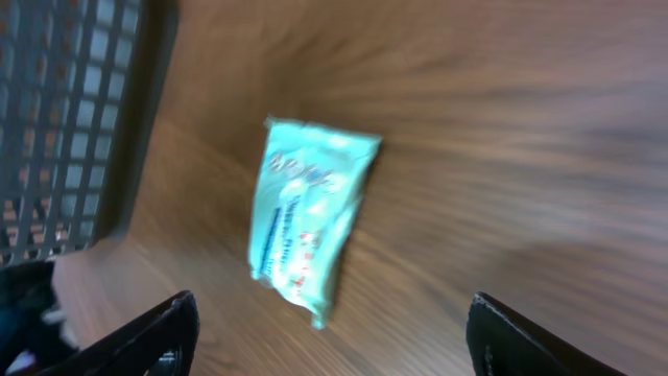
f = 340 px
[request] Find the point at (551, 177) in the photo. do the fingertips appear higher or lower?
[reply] Lower
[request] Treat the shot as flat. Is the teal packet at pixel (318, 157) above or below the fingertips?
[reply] Above
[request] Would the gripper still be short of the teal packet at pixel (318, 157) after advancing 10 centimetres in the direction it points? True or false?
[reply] True
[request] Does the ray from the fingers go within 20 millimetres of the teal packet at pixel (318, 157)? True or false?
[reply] True
